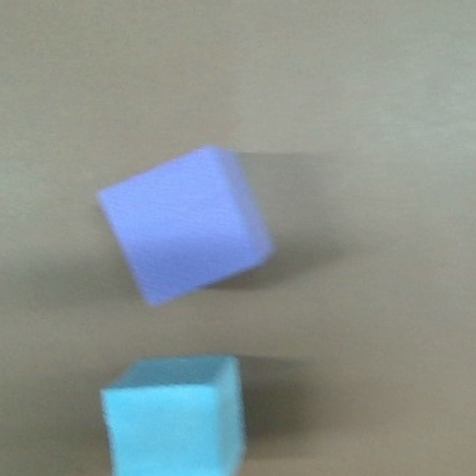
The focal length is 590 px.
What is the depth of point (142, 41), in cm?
30.9
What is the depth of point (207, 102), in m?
0.314
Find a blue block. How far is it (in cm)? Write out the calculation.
Pixel: (186, 222)
Edges: (162, 164), (212, 283)
Size in the image = sqrt((212 - 162)^2 + (283 - 164)^2) = 129 px
True size: about 5.8 cm
Depth = focal length * true size / size in the image = 590 * 5.8 / 129 = 26.5 cm
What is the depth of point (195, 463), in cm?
28.4
